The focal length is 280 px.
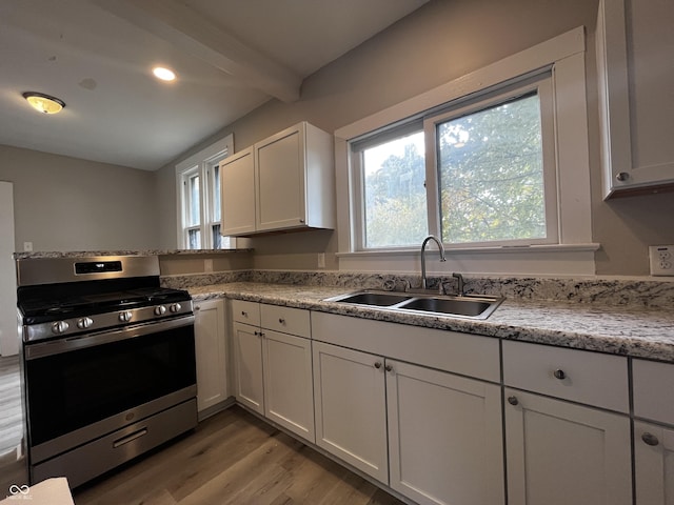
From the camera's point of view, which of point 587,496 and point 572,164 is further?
point 572,164

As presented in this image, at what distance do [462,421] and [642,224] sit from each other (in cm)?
106

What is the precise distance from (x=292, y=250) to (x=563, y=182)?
1.89 m

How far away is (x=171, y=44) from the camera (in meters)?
1.85

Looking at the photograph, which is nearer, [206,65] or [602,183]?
[602,183]

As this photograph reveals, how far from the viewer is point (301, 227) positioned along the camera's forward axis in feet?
6.82

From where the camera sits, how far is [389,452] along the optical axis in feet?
4.00

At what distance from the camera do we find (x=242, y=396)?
1930 mm

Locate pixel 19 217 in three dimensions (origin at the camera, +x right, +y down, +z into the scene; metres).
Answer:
(-3.98, -0.44, 3.50)

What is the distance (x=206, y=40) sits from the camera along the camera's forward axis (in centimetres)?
177

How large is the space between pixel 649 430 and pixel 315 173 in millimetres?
1892

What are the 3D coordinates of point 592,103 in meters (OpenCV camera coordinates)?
(1.09, -0.64, 1.19)

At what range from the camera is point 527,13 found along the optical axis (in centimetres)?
134

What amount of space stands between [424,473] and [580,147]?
1.52 metres

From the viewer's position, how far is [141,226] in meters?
4.62

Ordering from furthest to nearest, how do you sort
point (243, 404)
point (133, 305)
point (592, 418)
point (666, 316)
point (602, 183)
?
point (243, 404) > point (133, 305) > point (602, 183) > point (666, 316) > point (592, 418)

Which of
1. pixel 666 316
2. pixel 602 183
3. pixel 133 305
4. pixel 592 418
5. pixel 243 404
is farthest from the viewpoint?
pixel 243 404

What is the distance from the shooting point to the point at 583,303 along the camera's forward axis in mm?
1190

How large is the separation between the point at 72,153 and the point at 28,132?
685 mm

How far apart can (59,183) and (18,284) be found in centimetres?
326

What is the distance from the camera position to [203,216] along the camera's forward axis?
3574mm

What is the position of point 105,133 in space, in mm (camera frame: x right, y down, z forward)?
(-2734, -1414, 3303)
